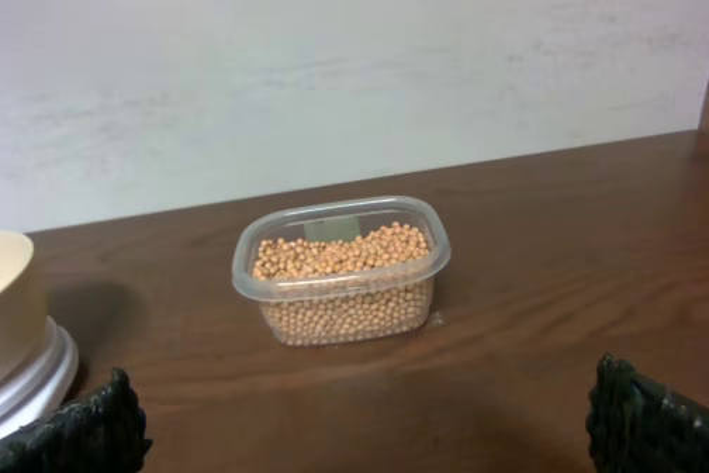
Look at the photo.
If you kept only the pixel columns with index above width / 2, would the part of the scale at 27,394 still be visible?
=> No.
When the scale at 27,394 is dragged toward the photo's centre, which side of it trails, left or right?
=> Left.
